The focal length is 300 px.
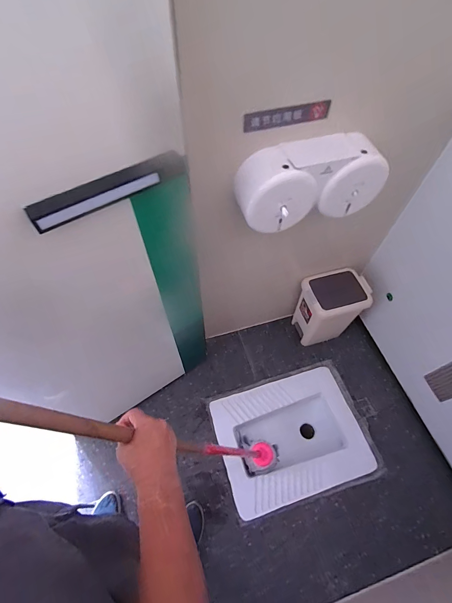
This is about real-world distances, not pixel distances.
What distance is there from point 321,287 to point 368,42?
0.787 m

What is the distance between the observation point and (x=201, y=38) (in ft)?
1.476

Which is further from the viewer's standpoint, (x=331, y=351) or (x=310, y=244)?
(x=331, y=351)

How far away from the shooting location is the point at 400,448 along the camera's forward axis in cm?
120.3

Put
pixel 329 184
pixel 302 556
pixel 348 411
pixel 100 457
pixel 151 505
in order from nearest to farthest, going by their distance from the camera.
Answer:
pixel 151 505 < pixel 329 184 < pixel 302 556 < pixel 100 457 < pixel 348 411

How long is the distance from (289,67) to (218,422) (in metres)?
1.177

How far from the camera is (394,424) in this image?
4.078 feet

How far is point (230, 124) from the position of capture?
61.5cm

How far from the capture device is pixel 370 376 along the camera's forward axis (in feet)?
4.411

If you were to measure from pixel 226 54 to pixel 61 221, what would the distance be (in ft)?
1.223

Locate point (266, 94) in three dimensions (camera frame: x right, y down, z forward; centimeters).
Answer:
(7.6, -39.2, 57.2)

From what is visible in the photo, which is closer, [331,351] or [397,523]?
[397,523]

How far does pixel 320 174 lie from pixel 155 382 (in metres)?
0.994

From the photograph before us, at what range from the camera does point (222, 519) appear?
3.538 ft

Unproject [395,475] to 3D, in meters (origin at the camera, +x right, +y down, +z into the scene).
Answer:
(0.647, 0.664, 1.153)

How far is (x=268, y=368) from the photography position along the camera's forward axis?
1374mm

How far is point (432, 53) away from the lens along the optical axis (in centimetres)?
55.2

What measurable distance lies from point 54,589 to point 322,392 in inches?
51.20

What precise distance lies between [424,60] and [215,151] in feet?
1.386

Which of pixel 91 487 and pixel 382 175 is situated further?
pixel 91 487

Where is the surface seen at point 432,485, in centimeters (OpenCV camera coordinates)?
(76.8, 68.4, 112.6)

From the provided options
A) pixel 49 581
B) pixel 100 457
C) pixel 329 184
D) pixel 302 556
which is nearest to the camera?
pixel 49 581

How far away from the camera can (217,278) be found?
4.098 ft
